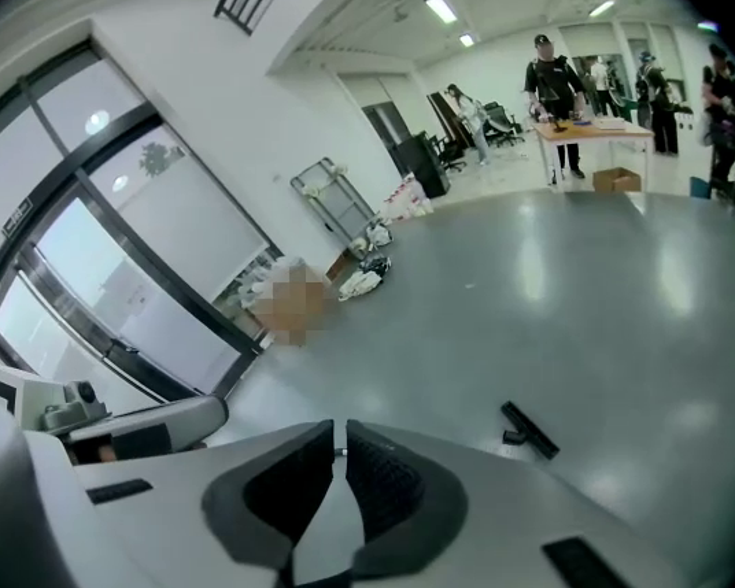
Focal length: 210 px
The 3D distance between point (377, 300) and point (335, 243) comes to 97.0cm.
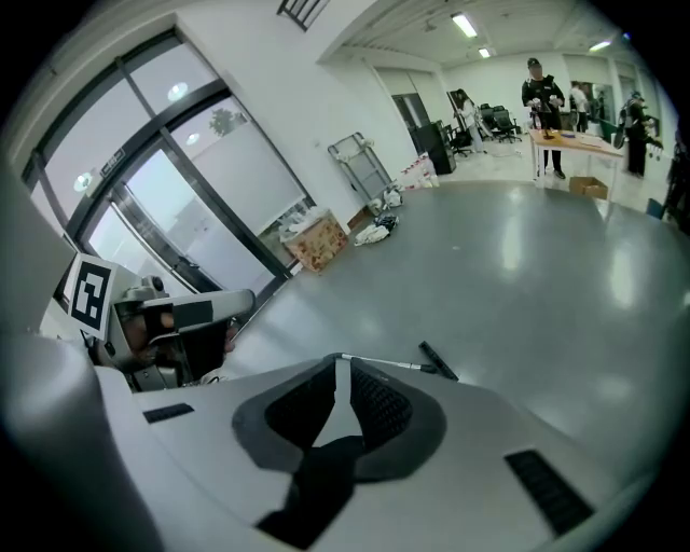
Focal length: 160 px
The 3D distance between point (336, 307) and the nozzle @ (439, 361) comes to 81.3cm.
